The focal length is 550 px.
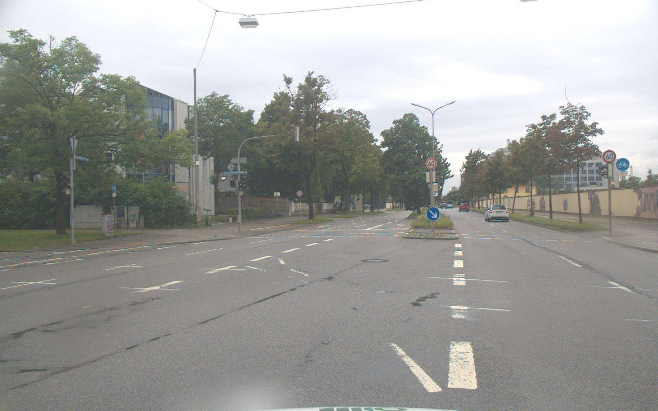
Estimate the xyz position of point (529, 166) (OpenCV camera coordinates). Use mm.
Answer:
(16615, -2859, 47173)

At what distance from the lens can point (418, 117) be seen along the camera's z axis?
63896mm

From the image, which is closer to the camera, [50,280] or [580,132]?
[50,280]

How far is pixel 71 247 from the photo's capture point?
25475mm

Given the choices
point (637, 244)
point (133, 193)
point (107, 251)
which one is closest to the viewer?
point (637, 244)

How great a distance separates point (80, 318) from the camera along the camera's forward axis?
26.1 feet

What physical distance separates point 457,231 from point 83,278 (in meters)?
21.1

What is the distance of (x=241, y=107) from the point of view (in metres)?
50.8

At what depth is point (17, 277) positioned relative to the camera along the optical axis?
1399cm

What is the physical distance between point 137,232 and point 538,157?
92.8ft

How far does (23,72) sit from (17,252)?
9.17 meters

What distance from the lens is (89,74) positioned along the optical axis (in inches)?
1074

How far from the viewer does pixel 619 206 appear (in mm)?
43361

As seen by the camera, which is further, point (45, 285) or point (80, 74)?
point (80, 74)

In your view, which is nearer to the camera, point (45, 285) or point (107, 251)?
point (45, 285)

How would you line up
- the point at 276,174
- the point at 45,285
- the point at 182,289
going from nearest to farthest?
1. the point at 182,289
2. the point at 45,285
3. the point at 276,174

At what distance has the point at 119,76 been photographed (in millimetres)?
28234

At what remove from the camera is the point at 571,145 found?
30.6 meters

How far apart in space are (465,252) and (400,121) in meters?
45.6

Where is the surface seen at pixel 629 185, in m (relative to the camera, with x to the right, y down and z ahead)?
(21.72, -1.19, 40.77)

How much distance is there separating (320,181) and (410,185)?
68.8 feet

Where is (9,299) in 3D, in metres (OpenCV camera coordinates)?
(-5.97, 1.70, 10.15)

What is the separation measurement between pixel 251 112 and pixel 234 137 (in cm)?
760
